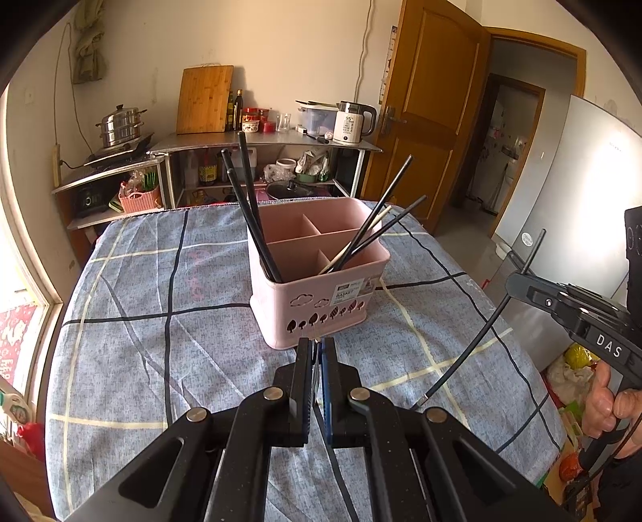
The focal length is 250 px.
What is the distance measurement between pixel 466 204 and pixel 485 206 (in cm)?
52.7

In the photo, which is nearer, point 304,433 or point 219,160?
point 304,433

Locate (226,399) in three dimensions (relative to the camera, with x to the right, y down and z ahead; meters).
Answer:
(-0.099, 0.127, 0.231)

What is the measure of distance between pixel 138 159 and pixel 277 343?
1.18 meters

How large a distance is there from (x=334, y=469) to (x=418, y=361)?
0.590ft

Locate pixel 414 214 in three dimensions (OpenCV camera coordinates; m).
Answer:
(0.745, -0.517, 1.767)

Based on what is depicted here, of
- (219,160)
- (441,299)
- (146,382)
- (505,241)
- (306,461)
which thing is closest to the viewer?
(306,461)

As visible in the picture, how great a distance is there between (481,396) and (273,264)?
326 millimetres

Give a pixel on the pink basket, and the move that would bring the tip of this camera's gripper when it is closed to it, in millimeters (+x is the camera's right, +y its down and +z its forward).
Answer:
[317, 277], offset (-1, -38, 105)

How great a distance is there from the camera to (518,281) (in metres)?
0.14

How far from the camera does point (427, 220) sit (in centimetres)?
184.8

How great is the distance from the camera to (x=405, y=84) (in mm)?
1024

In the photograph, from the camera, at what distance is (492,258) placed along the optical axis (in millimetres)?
2073

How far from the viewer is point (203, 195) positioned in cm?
141.2

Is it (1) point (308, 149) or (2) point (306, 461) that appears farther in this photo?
(1) point (308, 149)

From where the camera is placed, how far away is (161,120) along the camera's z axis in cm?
105.1

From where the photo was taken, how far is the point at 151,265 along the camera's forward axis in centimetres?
35.9

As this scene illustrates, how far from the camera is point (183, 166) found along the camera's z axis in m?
1.20
